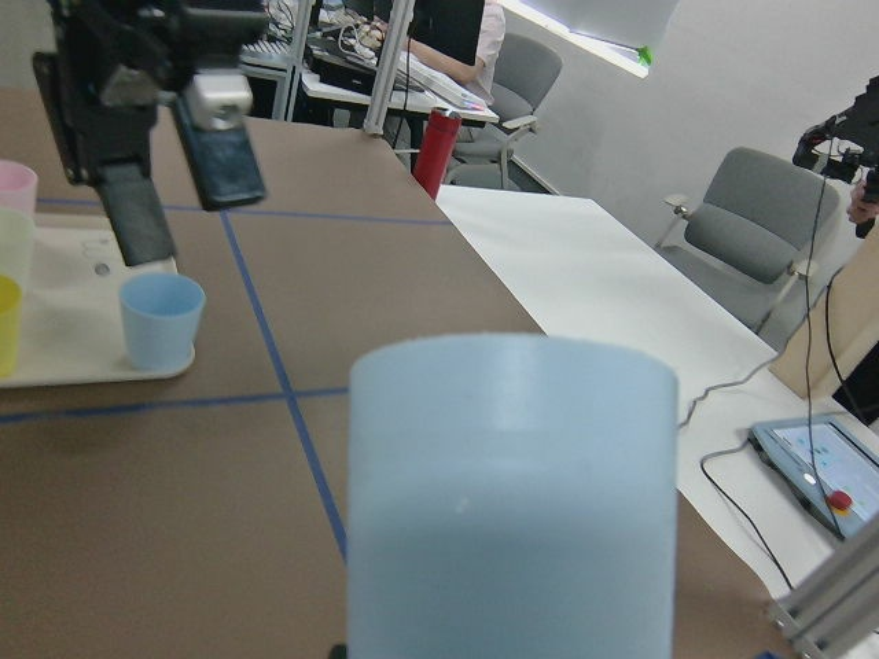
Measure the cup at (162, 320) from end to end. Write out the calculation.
Physical size: about 9.7 cm
Endpoints: (162, 273), (162, 371)
Size in the image = 371 - 273 = 98 px
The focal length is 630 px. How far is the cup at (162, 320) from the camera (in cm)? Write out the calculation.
Distance from the camera = focal length * physical size / size in the image = 630 * 9.7 / 98 = 62.4 cm
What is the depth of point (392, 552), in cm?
11.3
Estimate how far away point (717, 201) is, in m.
2.576
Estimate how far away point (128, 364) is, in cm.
63.6
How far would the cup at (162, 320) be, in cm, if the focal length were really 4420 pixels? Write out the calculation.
Distance from the camera = focal length * physical size / size in the image = 4420 * 9.7 / 98 = 437.5 cm
